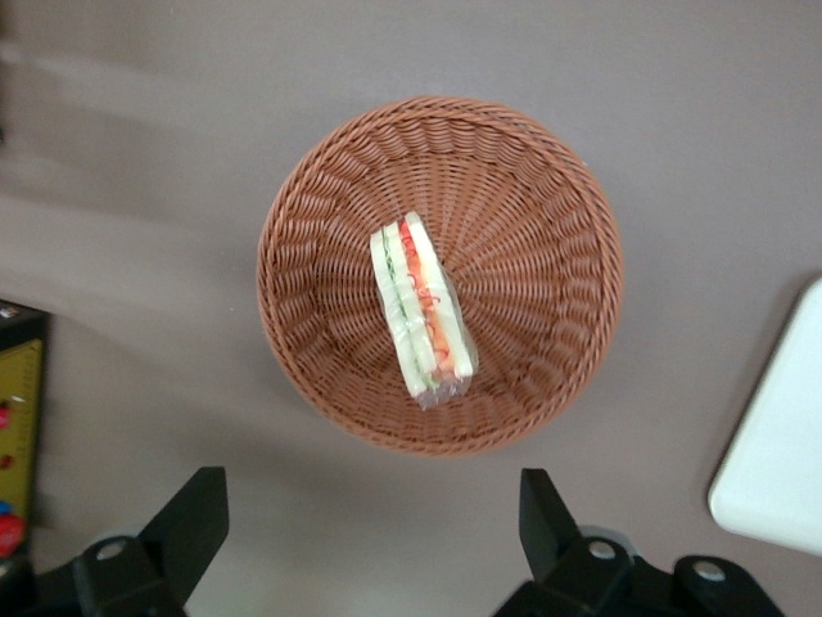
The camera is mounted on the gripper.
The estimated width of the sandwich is 5.4 cm.
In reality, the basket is 28.8 cm wide.
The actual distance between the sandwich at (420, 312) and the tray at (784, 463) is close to 39.7 cm.
